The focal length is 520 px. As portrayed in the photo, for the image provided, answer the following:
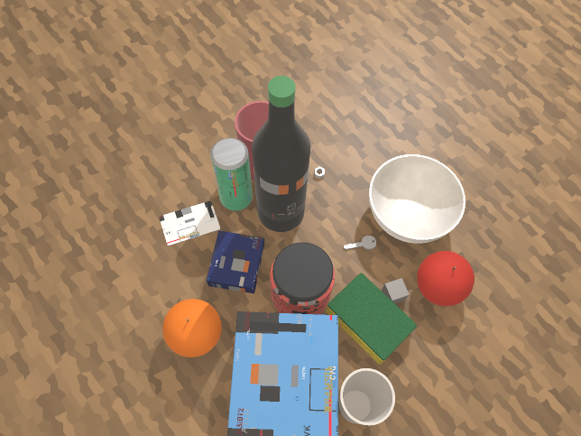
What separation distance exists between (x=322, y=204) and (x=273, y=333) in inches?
10.40

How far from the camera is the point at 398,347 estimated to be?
0.749m

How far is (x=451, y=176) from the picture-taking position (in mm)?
808

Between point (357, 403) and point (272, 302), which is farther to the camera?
point (272, 302)

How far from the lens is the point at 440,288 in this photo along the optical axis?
0.722 metres

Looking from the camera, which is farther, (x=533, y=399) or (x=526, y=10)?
(x=526, y=10)

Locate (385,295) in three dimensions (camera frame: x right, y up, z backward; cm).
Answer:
(13.8, -11.2, -74.5)

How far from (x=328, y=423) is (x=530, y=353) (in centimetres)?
33.8

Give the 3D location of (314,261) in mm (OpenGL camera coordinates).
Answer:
(32, -58, -692)

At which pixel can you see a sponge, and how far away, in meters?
(371, 318), 0.730 meters

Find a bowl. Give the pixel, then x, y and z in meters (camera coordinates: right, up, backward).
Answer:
(416, 199), at (0.207, 0.031, -0.851)

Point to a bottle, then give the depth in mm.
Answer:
(281, 161), 648 mm

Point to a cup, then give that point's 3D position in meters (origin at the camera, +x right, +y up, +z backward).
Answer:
(366, 397), at (0.106, -0.250, -0.713)

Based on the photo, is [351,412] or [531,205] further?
[531,205]

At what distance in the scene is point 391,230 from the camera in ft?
2.492

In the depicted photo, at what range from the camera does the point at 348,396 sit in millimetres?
713

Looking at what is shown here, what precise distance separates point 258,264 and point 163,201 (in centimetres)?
19.8

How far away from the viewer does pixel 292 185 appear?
0.697 meters

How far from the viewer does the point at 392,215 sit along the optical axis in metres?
0.838

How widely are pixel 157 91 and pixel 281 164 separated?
40.0 cm

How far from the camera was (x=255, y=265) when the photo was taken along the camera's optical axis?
77.0 centimetres
